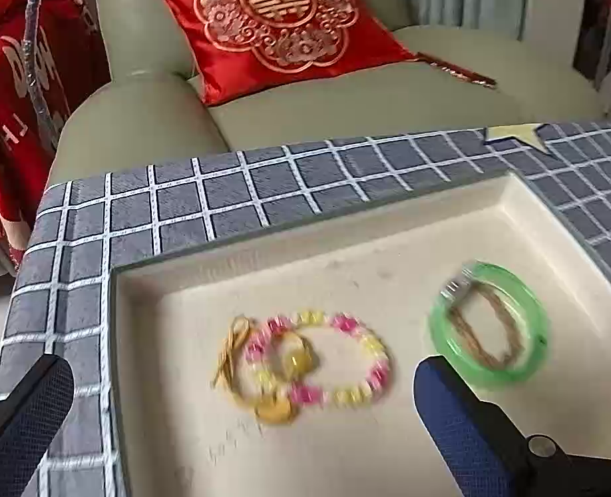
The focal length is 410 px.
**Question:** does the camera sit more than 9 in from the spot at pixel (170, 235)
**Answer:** yep

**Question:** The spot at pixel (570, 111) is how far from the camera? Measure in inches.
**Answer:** 22.6 in

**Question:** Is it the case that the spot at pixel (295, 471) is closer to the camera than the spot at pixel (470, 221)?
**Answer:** yep

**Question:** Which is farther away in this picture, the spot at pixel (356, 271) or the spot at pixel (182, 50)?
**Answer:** the spot at pixel (182, 50)

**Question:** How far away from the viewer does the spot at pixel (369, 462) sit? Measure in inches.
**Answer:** 6.9 in

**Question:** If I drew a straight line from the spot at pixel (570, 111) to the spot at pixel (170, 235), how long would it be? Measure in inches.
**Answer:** 26.5 in

